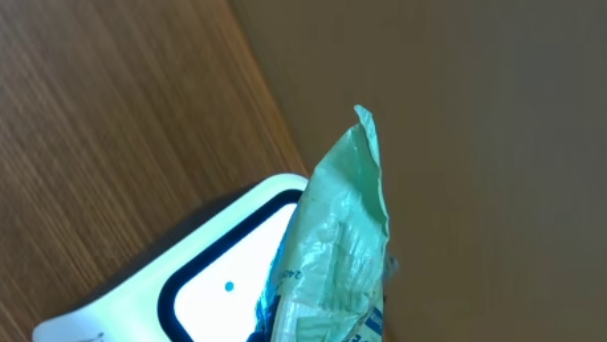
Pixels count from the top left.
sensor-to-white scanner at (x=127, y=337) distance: 15 centimeters
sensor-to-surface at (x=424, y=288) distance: 32 centimeters
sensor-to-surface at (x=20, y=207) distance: 19 centimeters
